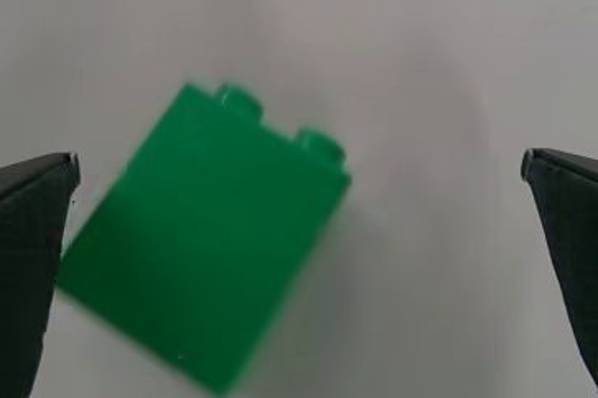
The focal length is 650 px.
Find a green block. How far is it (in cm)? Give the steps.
Location: (205, 237)
Edges: (135, 339), (273, 128)
Size in the image = √((273 - 135)² + (339 - 128)²) = 252 px
True size ≈ 3.9 cm
Distance from the camera = focal length · true size / size in the image = 650 · 3.9 / 252 = 10.1 cm
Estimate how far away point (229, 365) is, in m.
0.10
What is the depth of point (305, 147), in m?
0.11
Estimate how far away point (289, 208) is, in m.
0.10
